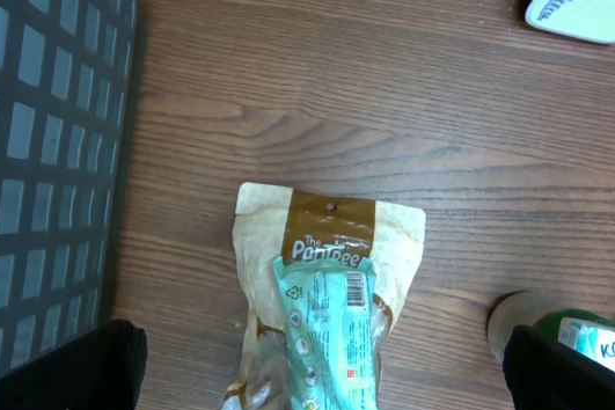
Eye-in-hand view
Euclidean distance, fingertips → the teal packet at pixel <326, 288> (cm)?

17.2 cm

